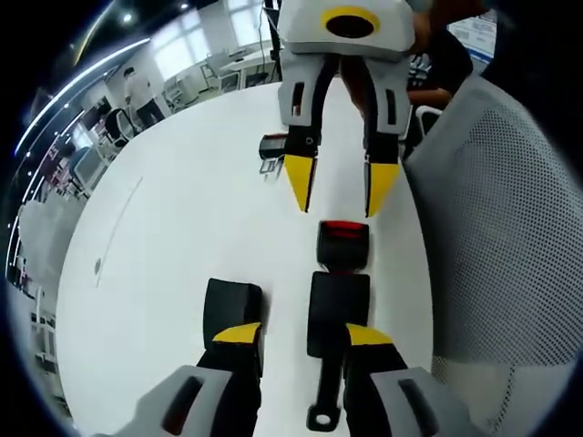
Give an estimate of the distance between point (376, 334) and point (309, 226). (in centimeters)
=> 14.7
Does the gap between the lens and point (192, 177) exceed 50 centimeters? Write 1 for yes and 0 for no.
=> 0
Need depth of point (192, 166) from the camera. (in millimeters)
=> 314
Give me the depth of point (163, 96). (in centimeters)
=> 214.7
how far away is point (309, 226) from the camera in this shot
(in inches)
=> 8.5
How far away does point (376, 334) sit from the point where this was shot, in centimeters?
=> 8.5
